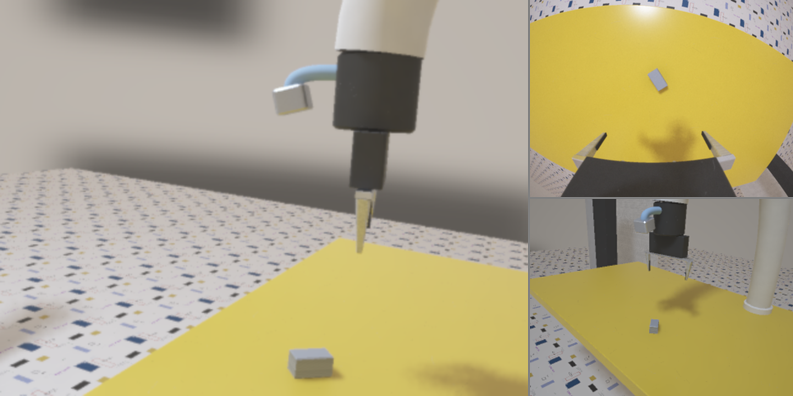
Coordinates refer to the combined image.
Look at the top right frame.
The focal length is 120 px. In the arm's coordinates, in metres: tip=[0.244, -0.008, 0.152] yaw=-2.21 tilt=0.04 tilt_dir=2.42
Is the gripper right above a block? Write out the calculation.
Block: at (657, 79)
Where the gripper would land: (656, 95)
Error right in the picture: about 0.004 m
Error up in the picture: about 0.038 m
Picture right, in the arm's axes = (cos(yaw), sin(yaw)) = (cos(-2.21), sin(-2.21)) = (-0.597, -0.803)
Picture up, in the arm's axes = (-sin(yaw), cos(yaw)) = (0.803, -0.597)
Move = error right * picture right + error up * picture up = 0.004 * (-0.597, -0.803) + 0.038 * (0.803, -0.597) = (0.028, -0.026) m
New position = tip + move = (0.244, -0.008) + (0.028, -0.026) = (0.272, -0.034) m
Distance to move = sqrt(0.028^2 + (-0.026)^2) = 0.038 m
Lined up (within 0.02 m)? 0.038 >= 0.02, so no
